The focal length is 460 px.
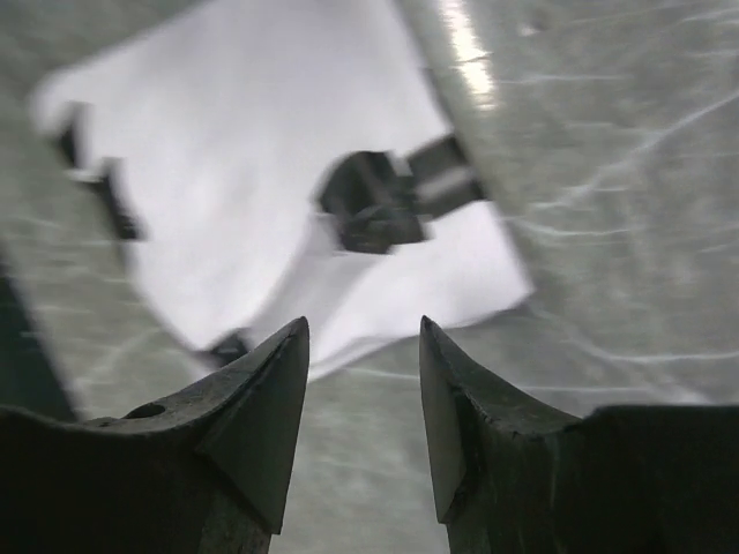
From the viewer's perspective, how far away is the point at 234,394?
86 millimetres

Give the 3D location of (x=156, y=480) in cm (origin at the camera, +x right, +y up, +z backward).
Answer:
(-2.6, -2.4, -5.2)

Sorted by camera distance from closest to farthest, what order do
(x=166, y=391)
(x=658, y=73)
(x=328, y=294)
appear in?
(x=658, y=73)
(x=328, y=294)
(x=166, y=391)

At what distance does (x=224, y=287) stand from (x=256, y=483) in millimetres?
245

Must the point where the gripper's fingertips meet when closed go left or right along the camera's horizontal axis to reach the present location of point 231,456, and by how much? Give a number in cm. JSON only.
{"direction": "left", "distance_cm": 1.9}

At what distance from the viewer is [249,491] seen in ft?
0.279

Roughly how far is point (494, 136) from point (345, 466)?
24.7 cm

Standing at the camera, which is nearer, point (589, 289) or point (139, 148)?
point (589, 289)

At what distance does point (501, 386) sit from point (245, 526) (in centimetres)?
5.6

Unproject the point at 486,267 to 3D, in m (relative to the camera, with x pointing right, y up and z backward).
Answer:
(0.065, 0.004, -0.274)

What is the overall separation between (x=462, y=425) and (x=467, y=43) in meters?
0.238

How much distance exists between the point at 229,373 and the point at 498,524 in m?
0.063

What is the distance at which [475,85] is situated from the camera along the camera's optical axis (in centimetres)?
25.6

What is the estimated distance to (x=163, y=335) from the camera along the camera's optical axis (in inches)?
13.33

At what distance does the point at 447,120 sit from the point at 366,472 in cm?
24.5

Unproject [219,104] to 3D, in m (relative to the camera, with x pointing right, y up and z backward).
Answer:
(-0.102, 0.110, -0.291)

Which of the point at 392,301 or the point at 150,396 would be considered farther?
the point at 150,396

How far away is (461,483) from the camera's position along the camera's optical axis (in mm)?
75

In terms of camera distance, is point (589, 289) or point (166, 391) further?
point (166, 391)

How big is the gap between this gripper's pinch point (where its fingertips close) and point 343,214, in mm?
142

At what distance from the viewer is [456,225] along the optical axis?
10.71 inches

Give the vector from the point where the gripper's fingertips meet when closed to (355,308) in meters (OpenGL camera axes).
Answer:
(-0.010, -0.004, -0.149)

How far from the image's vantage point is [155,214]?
0.318 metres

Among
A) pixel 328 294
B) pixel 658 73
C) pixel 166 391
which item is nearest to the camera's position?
pixel 658 73

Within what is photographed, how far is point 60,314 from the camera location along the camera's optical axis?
0.356 meters

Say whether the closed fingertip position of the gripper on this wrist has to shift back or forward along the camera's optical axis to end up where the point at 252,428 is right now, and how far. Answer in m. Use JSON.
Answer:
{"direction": "back", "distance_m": 0.063}

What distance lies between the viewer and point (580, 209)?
0.846 feet
